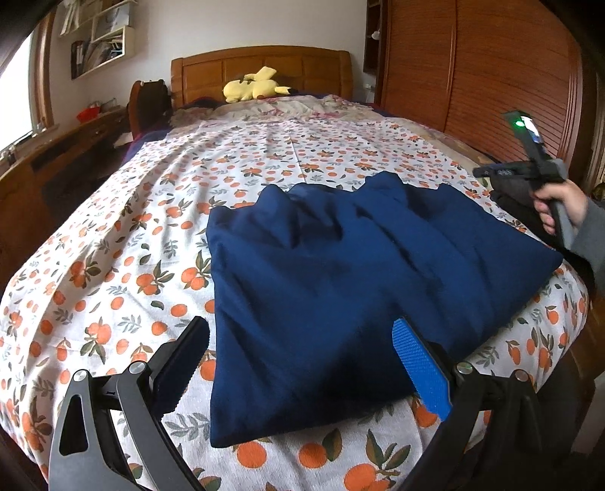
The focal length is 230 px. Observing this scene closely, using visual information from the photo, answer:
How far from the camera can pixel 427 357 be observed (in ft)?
0.242

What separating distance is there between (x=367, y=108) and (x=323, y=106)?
1.028ft

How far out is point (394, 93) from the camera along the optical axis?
1257mm

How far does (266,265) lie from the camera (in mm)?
237

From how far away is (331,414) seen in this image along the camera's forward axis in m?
0.126

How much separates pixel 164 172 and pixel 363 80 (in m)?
2.040

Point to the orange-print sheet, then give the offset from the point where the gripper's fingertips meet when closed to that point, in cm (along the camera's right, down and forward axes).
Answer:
(113, 242), offset (-31.3, -5.5, 16.4)

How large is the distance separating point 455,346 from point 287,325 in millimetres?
141

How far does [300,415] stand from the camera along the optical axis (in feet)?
0.377

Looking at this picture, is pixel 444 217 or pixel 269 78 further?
pixel 269 78

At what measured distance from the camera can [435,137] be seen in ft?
2.406

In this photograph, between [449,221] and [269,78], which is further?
[269,78]

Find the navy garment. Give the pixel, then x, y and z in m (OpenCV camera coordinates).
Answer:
(340, 272), at (0.040, 0.019, 0.237)

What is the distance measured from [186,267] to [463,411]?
12.03 inches

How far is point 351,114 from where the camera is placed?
121.7 centimetres

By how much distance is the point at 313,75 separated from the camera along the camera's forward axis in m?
1.484

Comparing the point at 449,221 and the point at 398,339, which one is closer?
the point at 398,339

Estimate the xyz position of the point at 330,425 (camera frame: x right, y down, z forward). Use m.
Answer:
(0.022, 0.126, 0.137)

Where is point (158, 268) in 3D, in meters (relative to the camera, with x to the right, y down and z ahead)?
(-0.194, 0.019, 0.272)
